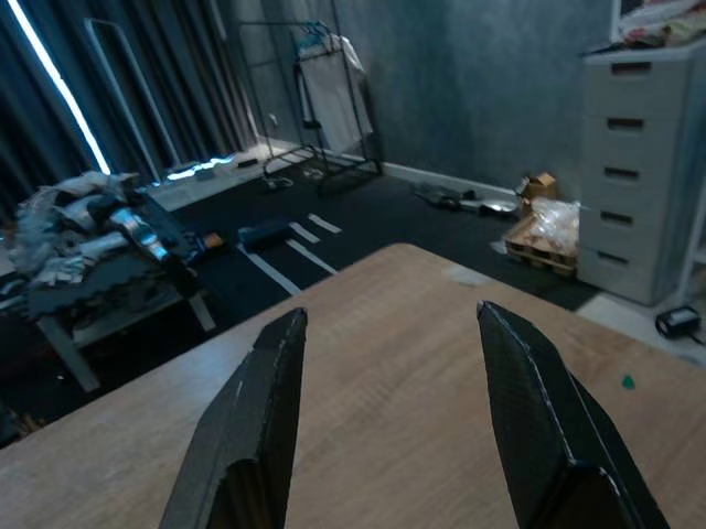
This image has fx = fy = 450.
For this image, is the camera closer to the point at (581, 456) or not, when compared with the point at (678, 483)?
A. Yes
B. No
A
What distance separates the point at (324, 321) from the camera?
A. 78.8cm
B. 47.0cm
B
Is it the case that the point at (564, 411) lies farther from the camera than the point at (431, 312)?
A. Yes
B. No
B
